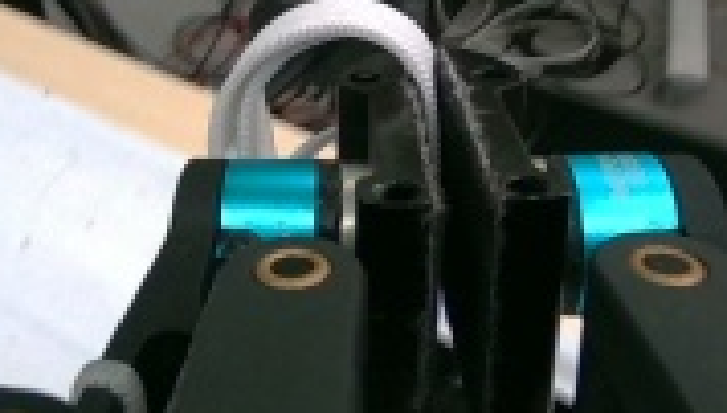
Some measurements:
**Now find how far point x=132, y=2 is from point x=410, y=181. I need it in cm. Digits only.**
183.1

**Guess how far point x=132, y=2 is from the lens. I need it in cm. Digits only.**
179.8

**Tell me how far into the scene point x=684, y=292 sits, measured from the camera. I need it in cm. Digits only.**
6.7

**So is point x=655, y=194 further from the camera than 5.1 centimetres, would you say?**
yes

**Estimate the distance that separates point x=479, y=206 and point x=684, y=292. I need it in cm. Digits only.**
2.2

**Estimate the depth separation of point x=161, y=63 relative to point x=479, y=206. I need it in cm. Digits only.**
153.4

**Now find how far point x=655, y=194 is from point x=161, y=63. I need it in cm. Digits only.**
160.7

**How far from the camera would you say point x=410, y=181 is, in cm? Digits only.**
8.4

